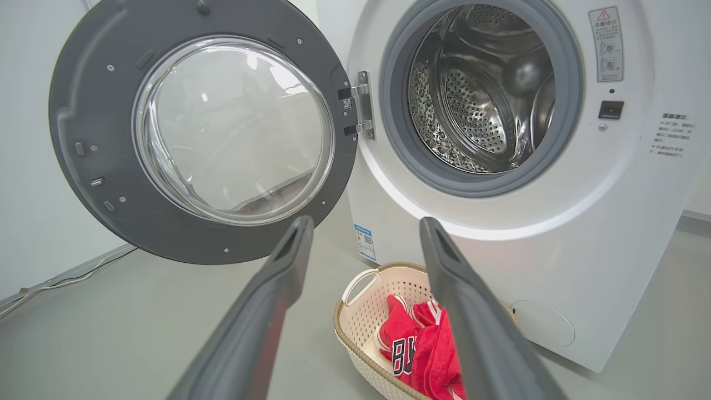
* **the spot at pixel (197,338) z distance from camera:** 67.4 cm
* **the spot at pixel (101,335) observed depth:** 72.5 cm
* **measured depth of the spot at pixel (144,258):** 105.6 cm
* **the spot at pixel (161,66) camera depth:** 34.2 cm
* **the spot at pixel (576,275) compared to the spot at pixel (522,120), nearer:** the spot at pixel (576,275)
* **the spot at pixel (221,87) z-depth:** 37.9 cm
